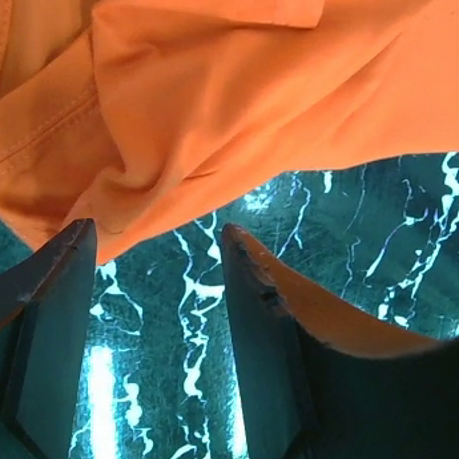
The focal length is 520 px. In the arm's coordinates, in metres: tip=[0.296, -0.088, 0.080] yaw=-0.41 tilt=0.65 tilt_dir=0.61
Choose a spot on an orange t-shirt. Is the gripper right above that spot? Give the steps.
Orange t-shirt: pixel (186, 24)
Where the gripper would land: (138, 215)
Offset right in the image ~ 0.031 m
Offset up in the image ~ 0.056 m
Image right, in the arm's axes = (cos(yaw), sin(yaw)) = (cos(-0.41), sin(-0.41)) = (0.917, -0.399)
Image up, in the arm's axes = (-sin(yaw), cos(yaw)) = (0.399, 0.917)
Move = offset right * image right + offset up * image up = 0.031 * (0.917, -0.399) + 0.056 * (0.399, 0.917) = (0.051, 0.039) m
Target = tip + move = (0.296, -0.088) + (0.051, 0.039) = (0.347, -0.049) m
Distance to move = sqrt(0.051**2 + 0.039**2) = 0.064 m
Lined up (within 0.02 m)? 0.064 >= 0.02, so no
